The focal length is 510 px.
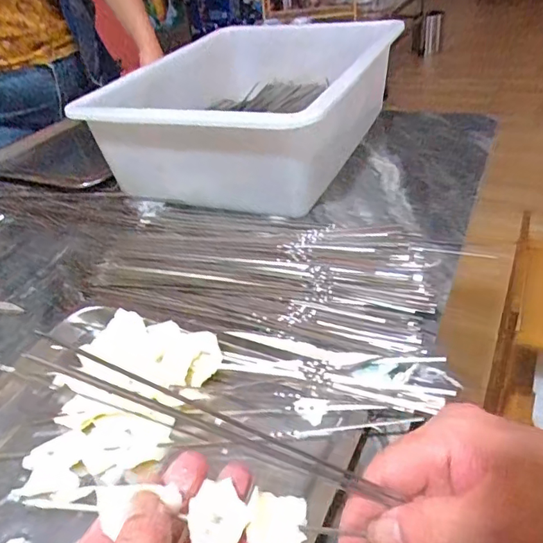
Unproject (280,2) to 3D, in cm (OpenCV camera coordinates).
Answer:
(4.1, -126.8, 240.0)

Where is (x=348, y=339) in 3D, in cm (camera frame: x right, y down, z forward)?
(6.2, 5.5, 41.1)

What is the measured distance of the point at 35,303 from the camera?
512 millimetres

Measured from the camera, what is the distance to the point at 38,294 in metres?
0.523

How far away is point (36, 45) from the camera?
837mm

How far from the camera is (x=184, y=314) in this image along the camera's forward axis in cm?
46.6

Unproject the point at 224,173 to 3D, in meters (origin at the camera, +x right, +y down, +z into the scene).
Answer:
(-0.054, -0.115, 0.595)

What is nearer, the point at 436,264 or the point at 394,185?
the point at 436,264

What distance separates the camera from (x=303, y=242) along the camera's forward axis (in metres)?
0.512

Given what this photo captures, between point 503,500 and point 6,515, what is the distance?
300 mm

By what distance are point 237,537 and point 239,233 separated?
35.8 cm

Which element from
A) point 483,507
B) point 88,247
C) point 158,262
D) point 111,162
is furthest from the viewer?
point 111,162

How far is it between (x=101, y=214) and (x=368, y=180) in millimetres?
338

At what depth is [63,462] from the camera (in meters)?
0.349

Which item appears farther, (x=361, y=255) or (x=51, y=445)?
(x=361, y=255)

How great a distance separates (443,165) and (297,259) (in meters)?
0.306

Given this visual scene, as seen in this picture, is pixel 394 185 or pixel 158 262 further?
pixel 394 185

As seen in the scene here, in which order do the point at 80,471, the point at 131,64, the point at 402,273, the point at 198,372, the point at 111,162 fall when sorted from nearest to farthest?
the point at 80,471 < the point at 198,372 < the point at 402,273 < the point at 111,162 < the point at 131,64

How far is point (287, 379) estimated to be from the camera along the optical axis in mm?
370

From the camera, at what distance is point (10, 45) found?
814 millimetres

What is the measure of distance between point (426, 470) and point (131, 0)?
2.983ft

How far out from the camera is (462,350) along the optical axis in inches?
51.72

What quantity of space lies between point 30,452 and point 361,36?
2.361ft
